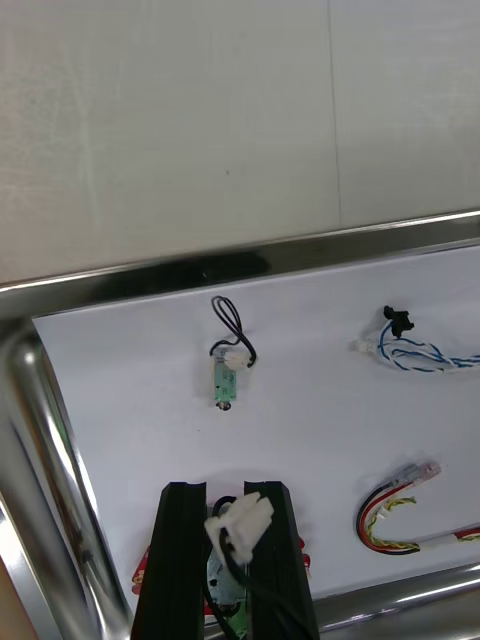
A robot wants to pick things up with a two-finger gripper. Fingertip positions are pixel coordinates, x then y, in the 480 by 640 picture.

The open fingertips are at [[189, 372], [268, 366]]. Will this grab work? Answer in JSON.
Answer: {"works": true}

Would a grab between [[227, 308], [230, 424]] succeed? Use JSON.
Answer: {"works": false, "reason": "blocked"}

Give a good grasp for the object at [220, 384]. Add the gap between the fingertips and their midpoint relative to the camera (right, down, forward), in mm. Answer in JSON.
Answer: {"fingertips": [[186, 373], [270, 367]], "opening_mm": 38, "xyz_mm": [0, 27, 176]}

